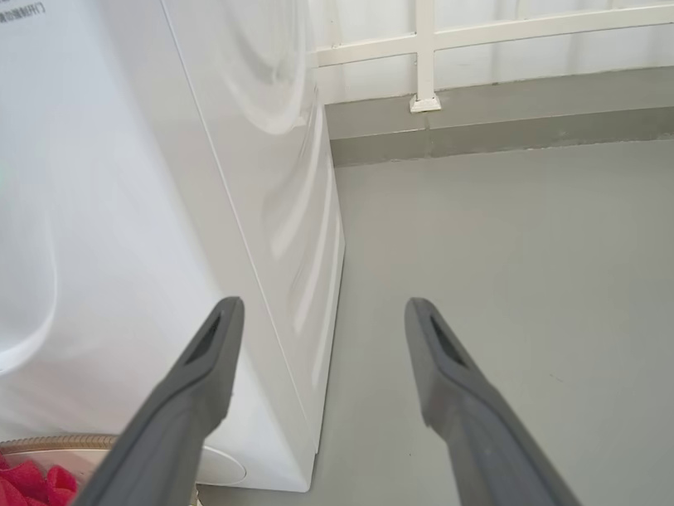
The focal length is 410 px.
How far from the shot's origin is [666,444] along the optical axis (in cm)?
41.3

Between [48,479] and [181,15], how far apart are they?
416mm

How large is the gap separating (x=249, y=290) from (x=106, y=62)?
0.16 metres

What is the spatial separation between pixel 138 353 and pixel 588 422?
448 mm

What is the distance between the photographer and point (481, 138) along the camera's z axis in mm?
890

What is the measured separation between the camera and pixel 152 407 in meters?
0.07

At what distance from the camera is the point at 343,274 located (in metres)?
0.68

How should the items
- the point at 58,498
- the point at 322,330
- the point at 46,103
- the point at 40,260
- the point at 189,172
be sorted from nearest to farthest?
the point at 46,103 < the point at 189,172 < the point at 40,260 < the point at 58,498 < the point at 322,330

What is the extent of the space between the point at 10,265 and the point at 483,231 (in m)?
0.65

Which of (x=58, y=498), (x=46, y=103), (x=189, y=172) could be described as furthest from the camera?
(x=58, y=498)

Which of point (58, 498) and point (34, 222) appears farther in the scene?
point (58, 498)

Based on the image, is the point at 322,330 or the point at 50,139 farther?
the point at 322,330

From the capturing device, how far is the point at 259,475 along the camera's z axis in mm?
386

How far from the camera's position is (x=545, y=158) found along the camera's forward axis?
2.790 ft

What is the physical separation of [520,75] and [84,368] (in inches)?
43.65

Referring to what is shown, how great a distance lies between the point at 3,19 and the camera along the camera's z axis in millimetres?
138

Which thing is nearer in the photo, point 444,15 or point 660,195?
point 660,195

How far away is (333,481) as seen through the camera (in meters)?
0.43

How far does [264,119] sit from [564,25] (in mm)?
868

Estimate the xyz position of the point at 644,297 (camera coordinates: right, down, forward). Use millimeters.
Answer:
(403, 58, 552)

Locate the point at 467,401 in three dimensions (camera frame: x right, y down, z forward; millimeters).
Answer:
(22, 25, 72)

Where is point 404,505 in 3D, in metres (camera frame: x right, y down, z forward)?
(0.066, 0.247, 0.406)

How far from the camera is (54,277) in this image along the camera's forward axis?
23.1cm
